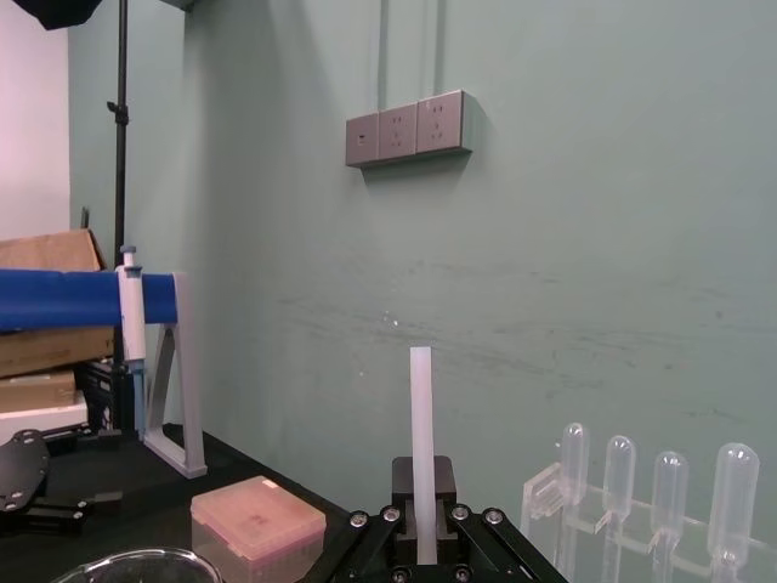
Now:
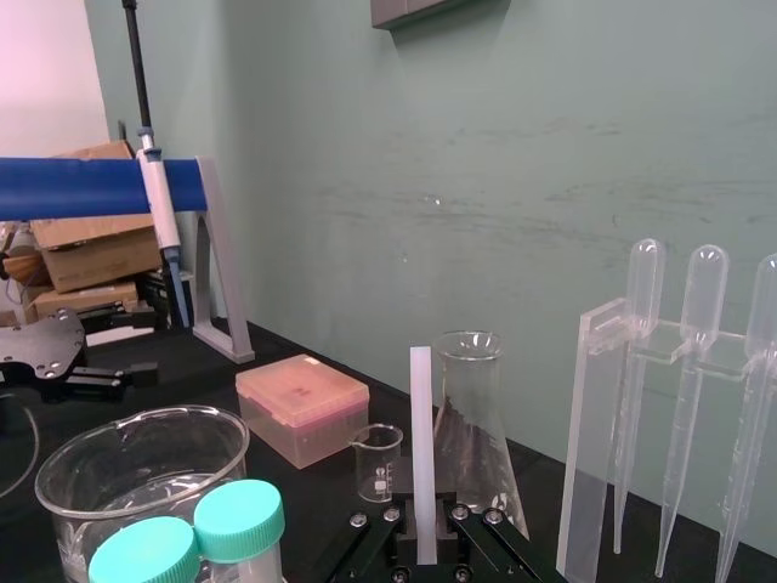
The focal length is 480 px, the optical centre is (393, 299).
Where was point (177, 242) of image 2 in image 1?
[144, 354]
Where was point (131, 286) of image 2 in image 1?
[69, 375]
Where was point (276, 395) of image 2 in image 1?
[233, 523]
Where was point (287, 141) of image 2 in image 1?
[255, 250]
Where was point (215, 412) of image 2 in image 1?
[191, 556]
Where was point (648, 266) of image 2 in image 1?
[577, 445]
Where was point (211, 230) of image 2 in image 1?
[179, 343]
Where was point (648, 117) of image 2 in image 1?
[581, 271]
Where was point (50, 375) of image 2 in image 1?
[10, 507]
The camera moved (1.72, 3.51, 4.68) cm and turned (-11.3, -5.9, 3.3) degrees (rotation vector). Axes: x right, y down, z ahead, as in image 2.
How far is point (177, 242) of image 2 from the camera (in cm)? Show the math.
Same point in image 1: (144, 354)
Lens distortion: small
With the camera's turn undone = (144, 354) rotated by (11.3, 5.9, -3.3) degrees = (206, 271)
Disparity in x = 206 - 177 = 29 px
Pixels from centre = 206 - 393 = -187 px
Depth = (focal length × move right - pixels from centre × move ahead) / disparity = (480 × 1.72 - (-187) × 4.68) / 29 = (825.6 - (-875.16)) / 29 = 1700.76 / 29 = 58.6 cm
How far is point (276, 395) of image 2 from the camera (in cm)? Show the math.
Same point in image 1: (233, 523)
Lens distortion: small
With the camera's turn undone = (233, 523) rotated by (11.3, 5.9, -3.3) degrees = (304, 418)
Disparity in x = 304 - 276 = 28 px
Pixels from centre = 304 - 393 = -89 px
Depth = (focal length × move right - pixels from centre × move ahead) / disparity = (480 × 1.72 - (-89) × 4.68) / 28 = (825.6 - (-416.52)) / 28 = 1242.12 / 28 = 44.4 cm
